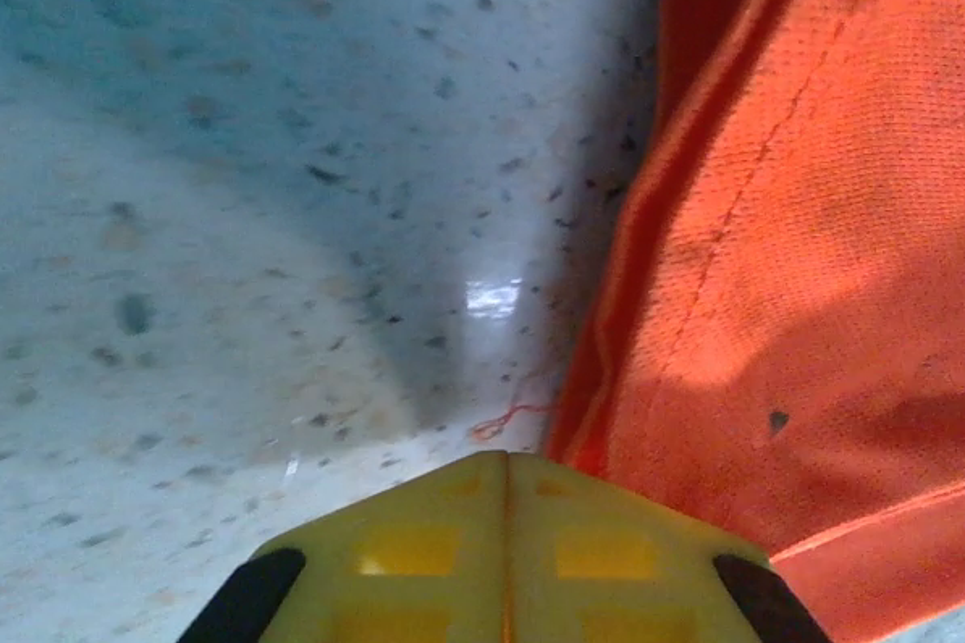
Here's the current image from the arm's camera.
What tool-frame translation puts the tip on the cloth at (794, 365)? Answer in metres. Reply in plain English.
Expressed in the hand's own frame, the displacement to the cloth is 0.054 meters to the right, 0.001 meters up and 0.029 meters forward.

